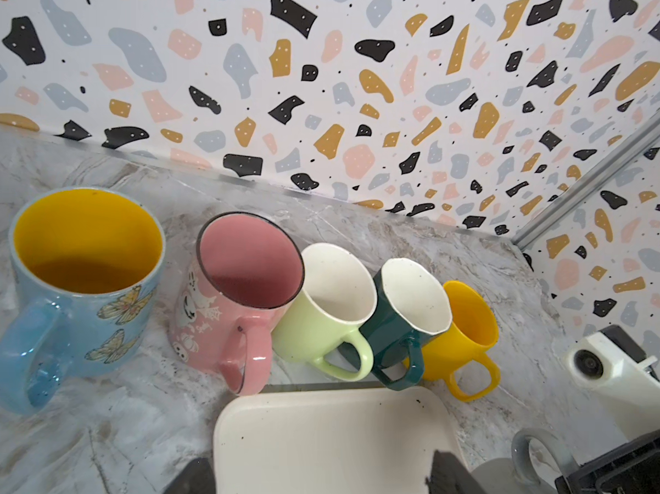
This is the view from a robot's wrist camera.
**Question:** Which side should I shove the yellow cup from, right or left, so it slides out of the frame across the closer side edge?
**Answer:** left

**Question:** Sweeping sideways from the photo's centre, which direction gets you to the yellow cup before you hit the edge, left or right?
**Answer:** right

**Question:** If you cut the picture in two and binned the half without the pink mug, which half, left or right, did you bin?
**Answer:** right

**Question:** Which half of the photo would a careless crop have to discard to lose the pink mug, left or right?
**Answer:** left

